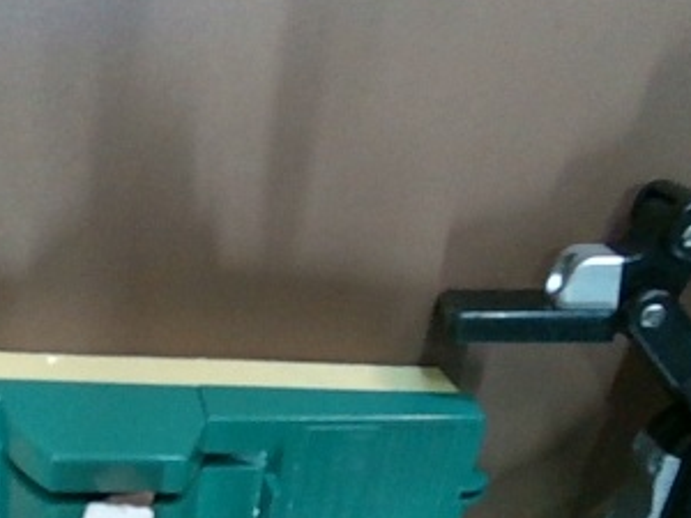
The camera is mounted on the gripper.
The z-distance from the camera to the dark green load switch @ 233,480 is 19.0 centimetres.
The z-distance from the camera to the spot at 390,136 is 21.0 centimetres.
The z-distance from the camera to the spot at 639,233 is 21.5 centimetres.
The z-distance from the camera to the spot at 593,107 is 22.4 centimetres.
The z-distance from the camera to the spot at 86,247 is 19.6 centimetres.
